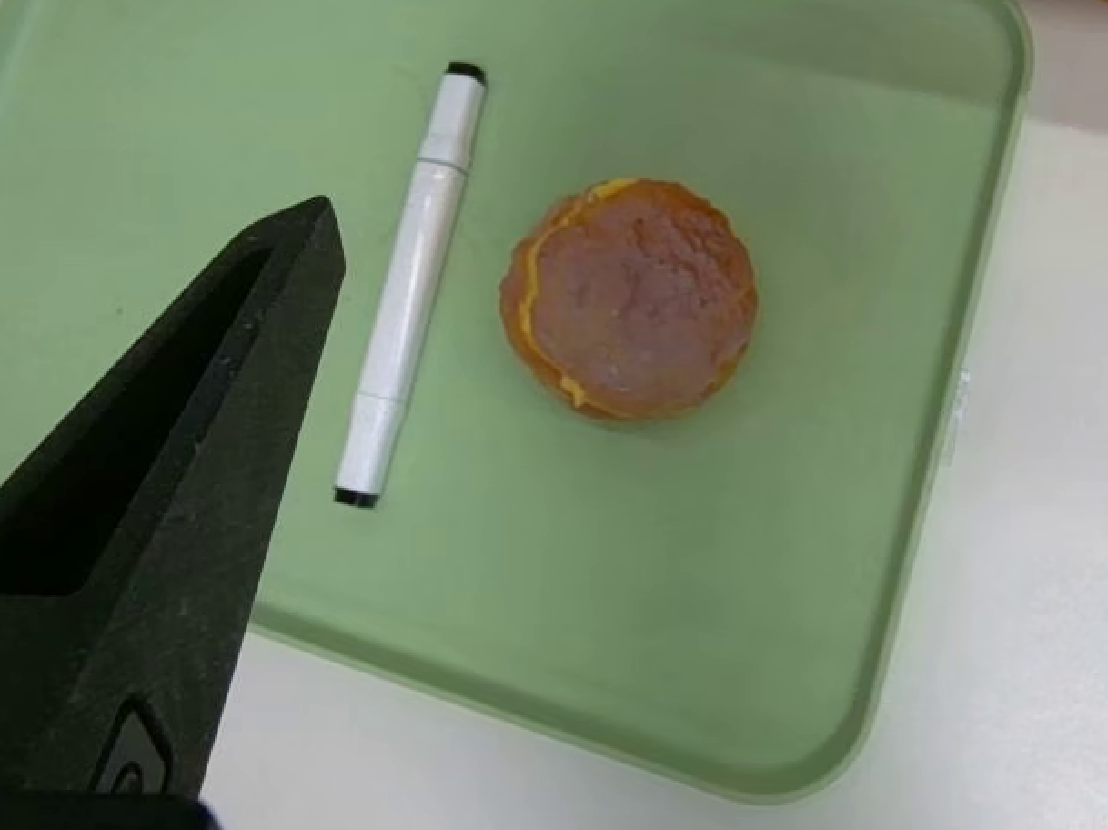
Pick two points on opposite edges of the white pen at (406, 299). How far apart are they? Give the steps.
Real size ≈ 15.4 cm
Endpoints: (353, 505), (468, 63)
Apparent size = √((468 − 353)² + (505 − 63)²) = 457 px
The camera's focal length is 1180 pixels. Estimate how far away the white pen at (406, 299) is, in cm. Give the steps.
Depth = focal length × real size ÷ apparent size = 1180 × 15.4 ÷ 457 = 39.8 cm
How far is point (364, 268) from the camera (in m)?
0.413
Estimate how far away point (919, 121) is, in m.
0.391
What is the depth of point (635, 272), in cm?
33.6
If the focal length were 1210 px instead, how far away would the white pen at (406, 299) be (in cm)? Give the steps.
Depth = focal length × real size ÷ apparent size = 1210 × 15.4 ÷ 457 = 40.8 cm
